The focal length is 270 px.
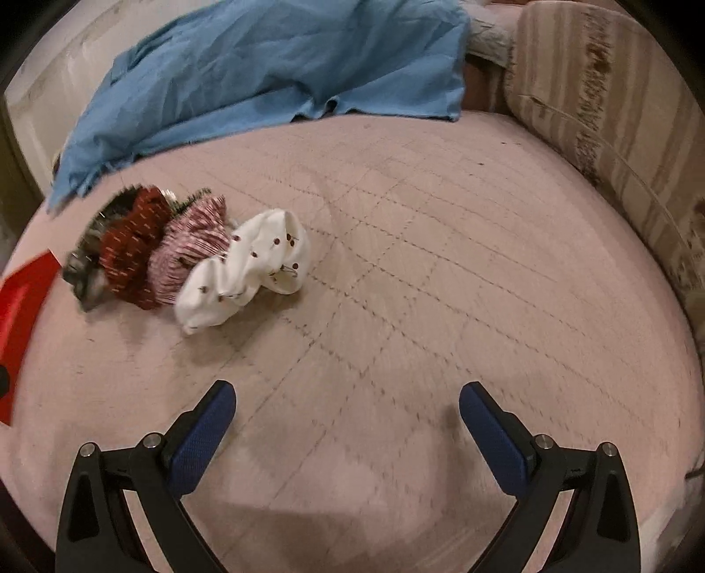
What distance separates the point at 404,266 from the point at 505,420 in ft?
0.40

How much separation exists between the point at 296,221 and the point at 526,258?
0.17 meters

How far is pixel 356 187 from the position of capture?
0.23 metres

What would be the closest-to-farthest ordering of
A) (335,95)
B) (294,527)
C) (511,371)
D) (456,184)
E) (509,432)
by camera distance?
(509,432) < (294,527) < (511,371) < (456,184) < (335,95)

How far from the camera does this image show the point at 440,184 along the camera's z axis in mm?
233

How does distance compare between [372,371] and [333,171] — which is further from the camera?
[333,171]

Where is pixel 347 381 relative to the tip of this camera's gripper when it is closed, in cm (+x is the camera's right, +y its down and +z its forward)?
(-0.1, 0.3, 0.7)

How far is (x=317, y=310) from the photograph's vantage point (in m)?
0.16

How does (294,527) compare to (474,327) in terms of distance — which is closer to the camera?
(294,527)

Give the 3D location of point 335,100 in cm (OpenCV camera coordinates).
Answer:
(-2.0, -33.4, 35.3)

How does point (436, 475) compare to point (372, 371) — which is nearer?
point (436, 475)

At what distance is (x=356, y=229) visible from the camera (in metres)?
0.20

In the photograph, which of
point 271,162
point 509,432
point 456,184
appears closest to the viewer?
point 509,432

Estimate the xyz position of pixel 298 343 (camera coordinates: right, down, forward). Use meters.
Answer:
(-0.028, 0.022, 0.150)

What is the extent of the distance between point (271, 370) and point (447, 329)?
10.2cm

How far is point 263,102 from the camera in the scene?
368 millimetres

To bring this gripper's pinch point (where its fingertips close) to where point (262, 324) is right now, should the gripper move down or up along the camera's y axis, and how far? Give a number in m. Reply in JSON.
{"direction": "up", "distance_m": 0.024}

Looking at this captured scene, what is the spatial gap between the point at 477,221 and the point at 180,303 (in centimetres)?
22.2

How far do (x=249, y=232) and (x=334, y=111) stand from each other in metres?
0.38

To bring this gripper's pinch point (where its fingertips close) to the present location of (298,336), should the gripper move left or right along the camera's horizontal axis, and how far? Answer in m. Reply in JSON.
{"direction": "left", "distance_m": 0.029}

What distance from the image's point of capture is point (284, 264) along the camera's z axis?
13.7 cm

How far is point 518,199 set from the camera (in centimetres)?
22.2

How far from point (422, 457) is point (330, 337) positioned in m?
0.08

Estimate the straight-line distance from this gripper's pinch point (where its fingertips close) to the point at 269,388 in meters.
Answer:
0.04

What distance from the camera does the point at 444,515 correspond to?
92mm

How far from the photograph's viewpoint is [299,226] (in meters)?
0.15

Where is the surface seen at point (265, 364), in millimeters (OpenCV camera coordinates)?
(-46, 34, 143)
